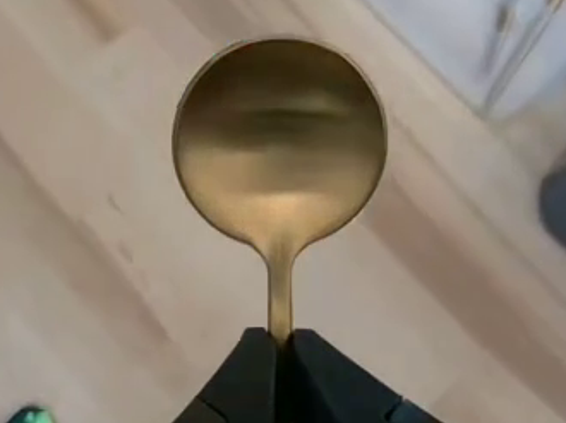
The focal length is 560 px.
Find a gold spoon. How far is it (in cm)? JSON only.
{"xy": [280, 149], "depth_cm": 10.5}
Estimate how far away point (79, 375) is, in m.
0.253
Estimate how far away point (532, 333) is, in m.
0.275
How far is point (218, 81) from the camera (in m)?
0.101
